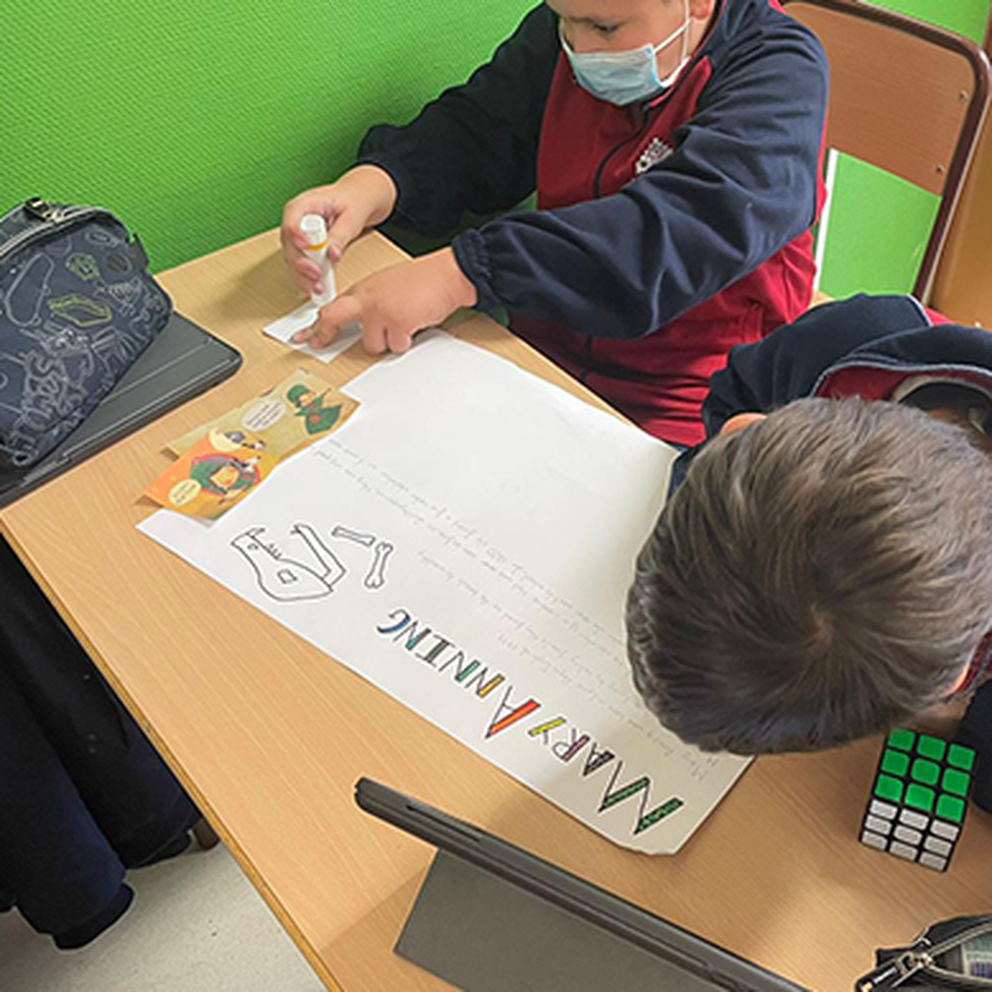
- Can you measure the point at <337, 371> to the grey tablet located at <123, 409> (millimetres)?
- About 174 millimeters
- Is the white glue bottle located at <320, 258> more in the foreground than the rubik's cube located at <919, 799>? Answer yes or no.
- No
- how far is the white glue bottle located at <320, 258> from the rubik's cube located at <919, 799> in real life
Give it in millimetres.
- About 690 millimeters
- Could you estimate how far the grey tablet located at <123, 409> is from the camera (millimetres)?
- About 1132 millimeters
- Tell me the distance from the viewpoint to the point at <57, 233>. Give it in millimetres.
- About 1116 millimeters
